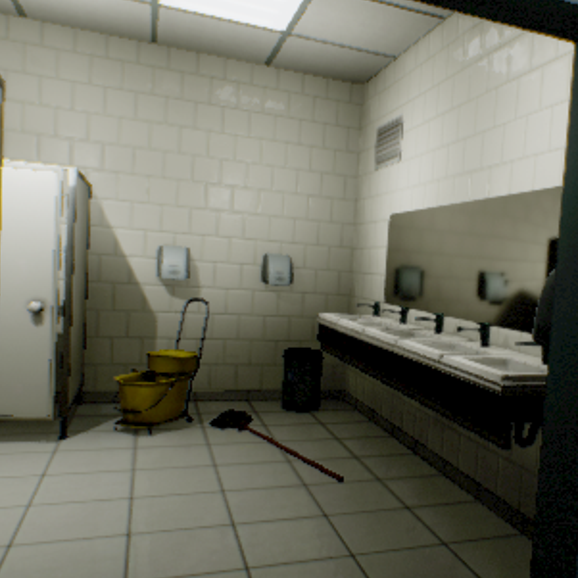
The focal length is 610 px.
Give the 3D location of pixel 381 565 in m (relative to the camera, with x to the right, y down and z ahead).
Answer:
(0.45, 1.31, 2.84)

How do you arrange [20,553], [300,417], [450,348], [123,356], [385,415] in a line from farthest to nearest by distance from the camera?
[123,356] → [300,417] → [385,415] → [450,348] → [20,553]

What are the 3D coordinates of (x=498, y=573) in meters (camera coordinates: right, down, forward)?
(1.00, 1.35, 2.72)

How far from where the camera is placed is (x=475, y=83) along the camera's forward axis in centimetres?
403

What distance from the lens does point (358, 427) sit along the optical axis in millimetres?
5387

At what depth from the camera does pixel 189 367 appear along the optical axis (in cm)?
533

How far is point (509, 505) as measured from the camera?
10.8ft

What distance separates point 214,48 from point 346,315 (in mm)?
2707

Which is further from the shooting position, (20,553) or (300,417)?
(300,417)

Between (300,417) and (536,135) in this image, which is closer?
(536,135)

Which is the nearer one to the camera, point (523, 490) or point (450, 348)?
point (523, 490)

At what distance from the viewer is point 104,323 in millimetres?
6100

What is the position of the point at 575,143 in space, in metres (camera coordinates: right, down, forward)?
(0.79, -0.40, 1.59)

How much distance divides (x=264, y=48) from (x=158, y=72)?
3.36 feet

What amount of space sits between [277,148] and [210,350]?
2.10m

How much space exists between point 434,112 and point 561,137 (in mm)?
1725

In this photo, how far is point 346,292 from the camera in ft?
21.4

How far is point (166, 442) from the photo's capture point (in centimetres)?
486

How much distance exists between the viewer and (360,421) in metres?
5.59

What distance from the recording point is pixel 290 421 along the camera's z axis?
555 centimetres

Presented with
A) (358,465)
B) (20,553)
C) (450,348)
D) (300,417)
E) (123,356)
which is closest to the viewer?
(20,553)

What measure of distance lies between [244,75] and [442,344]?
3743mm

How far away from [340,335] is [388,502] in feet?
5.06
